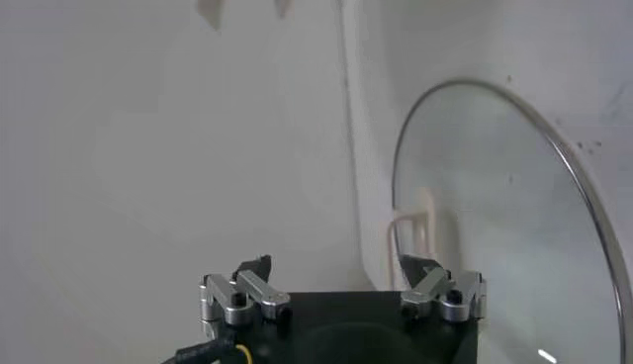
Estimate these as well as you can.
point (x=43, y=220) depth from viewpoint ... 562 mm
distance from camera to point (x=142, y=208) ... 583 mm
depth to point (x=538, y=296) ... 208 mm
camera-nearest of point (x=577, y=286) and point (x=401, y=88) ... point (x=577, y=286)
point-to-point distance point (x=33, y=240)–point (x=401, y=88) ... 663 mm
